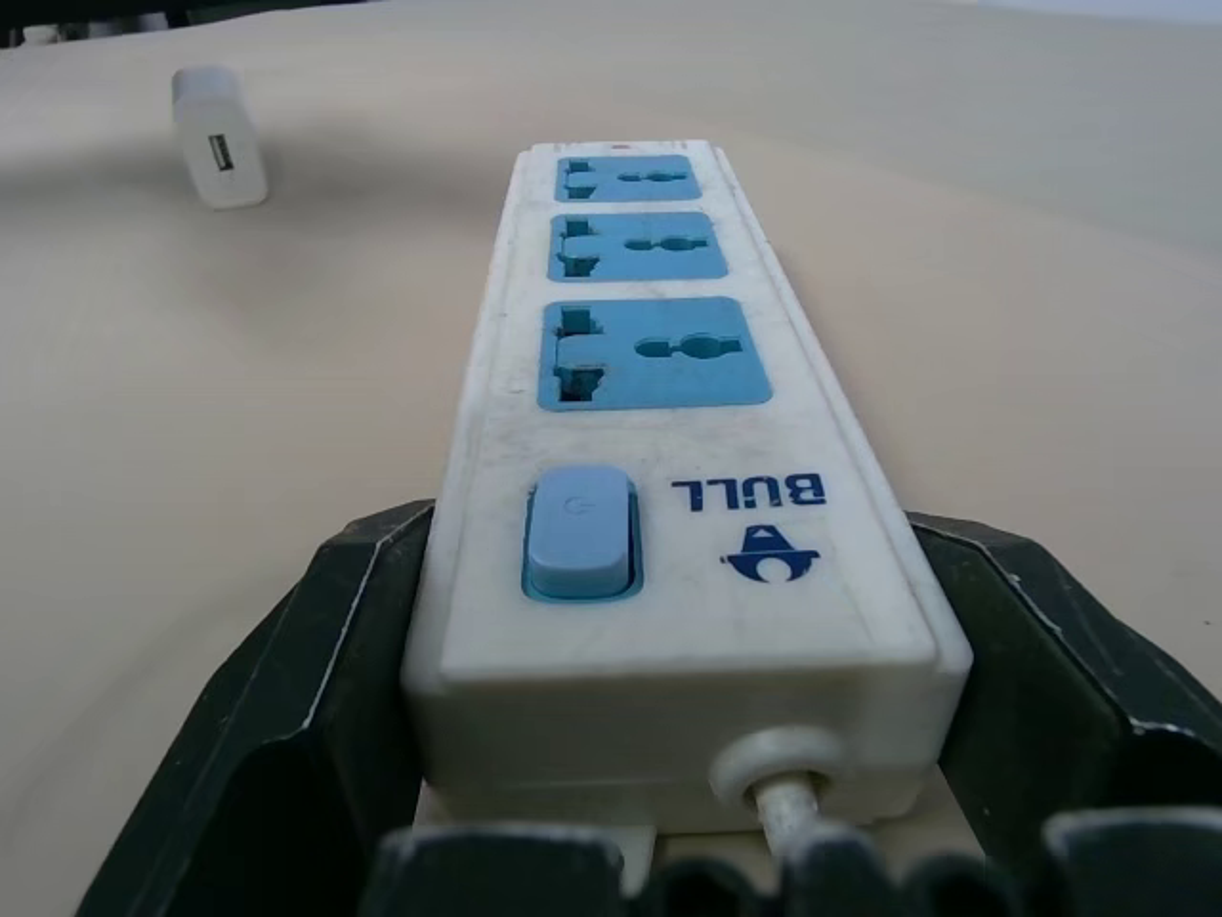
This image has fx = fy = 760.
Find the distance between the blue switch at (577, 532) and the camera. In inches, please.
3.0 in.

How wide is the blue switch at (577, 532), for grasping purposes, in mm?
12 mm.

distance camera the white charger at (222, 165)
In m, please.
0.267 m.

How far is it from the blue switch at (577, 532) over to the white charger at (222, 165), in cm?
25.8 cm.

